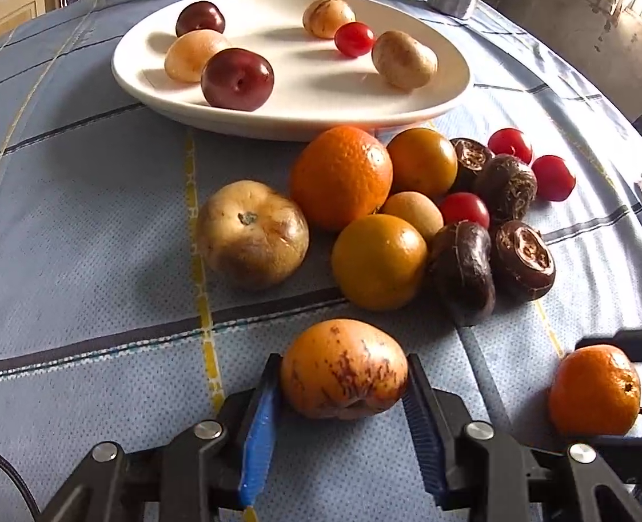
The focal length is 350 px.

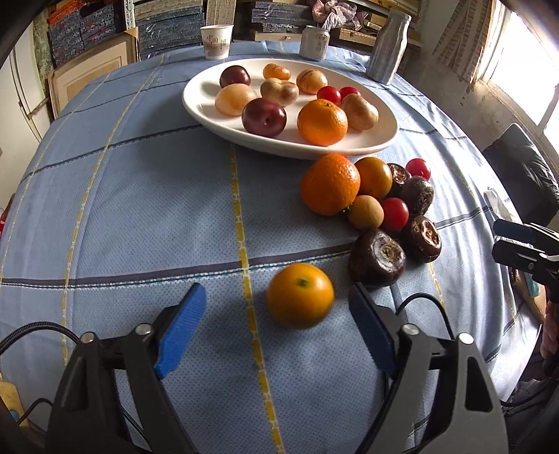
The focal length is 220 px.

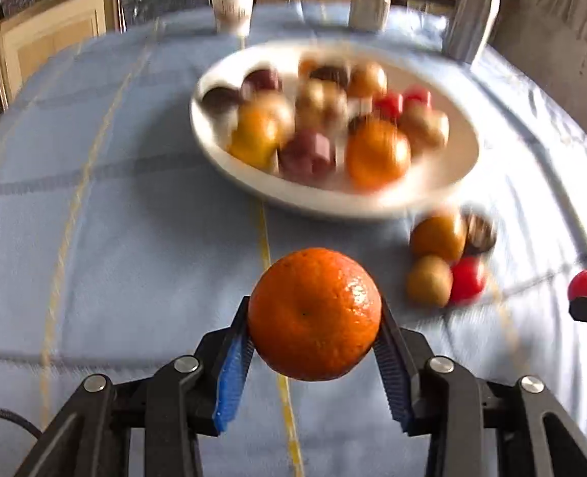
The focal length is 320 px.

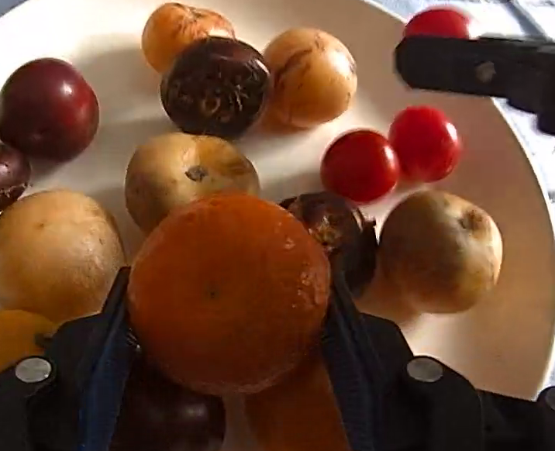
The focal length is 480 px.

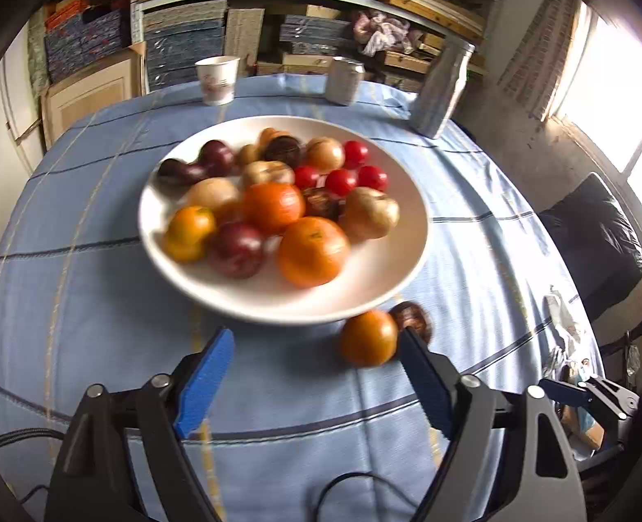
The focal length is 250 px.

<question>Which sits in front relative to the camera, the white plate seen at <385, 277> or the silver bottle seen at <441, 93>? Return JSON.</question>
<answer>{"estimate": "white plate"}</answer>
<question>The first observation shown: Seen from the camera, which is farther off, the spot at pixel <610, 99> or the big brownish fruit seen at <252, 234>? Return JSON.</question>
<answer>{"estimate": "spot at pixel <610, 99>"}</answer>
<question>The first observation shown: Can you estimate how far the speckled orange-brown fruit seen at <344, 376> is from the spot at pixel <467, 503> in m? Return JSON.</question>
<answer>{"estimate_m": 0.048}</answer>
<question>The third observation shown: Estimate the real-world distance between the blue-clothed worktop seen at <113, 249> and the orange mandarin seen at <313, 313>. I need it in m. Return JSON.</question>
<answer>{"estimate_m": 0.168}</answer>
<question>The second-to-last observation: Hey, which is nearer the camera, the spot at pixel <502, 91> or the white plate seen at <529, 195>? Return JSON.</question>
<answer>{"estimate": "spot at pixel <502, 91>"}</answer>
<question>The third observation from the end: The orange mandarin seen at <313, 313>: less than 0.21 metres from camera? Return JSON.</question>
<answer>{"estimate": true}</answer>
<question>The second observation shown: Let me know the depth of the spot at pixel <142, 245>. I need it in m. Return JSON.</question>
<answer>{"estimate_m": 0.137}</answer>
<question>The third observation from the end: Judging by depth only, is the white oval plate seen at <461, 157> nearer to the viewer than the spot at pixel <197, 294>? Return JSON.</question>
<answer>{"estimate": false}</answer>
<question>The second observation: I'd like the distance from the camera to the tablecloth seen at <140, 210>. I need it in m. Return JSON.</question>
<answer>{"estimate_m": 0.152}</answer>
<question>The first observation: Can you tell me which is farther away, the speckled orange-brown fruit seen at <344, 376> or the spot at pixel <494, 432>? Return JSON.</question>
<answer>{"estimate": "speckled orange-brown fruit seen at <344, 376>"}</answer>
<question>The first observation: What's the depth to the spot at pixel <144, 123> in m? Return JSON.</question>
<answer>{"estimate_m": 0.191}</answer>
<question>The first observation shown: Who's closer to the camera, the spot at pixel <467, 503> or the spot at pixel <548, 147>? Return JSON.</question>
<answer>{"estimate": "spot at pixel <467, 503>"}</answer>
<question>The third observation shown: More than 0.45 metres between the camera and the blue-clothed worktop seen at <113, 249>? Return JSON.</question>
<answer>{"estimate": false}</answer>
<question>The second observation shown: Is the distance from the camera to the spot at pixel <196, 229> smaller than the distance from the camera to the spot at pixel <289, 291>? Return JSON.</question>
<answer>{"estimate": false}</answer>
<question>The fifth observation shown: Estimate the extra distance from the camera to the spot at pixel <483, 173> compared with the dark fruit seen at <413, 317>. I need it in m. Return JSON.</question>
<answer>{"estimate_m": 0.197}</answer>
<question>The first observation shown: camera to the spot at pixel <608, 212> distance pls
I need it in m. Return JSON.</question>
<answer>{"estimate_m": 0.208}</answer>
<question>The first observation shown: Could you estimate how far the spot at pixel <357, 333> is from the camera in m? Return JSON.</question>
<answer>{"estimate_m": 0.102}</answer>
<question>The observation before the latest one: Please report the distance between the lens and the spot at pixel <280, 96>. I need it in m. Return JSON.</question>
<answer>{"estimate_m": 0.186}</answer>
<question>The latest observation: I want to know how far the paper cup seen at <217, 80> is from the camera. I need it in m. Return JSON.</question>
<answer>{"estimate_m": 0.310}</answer>
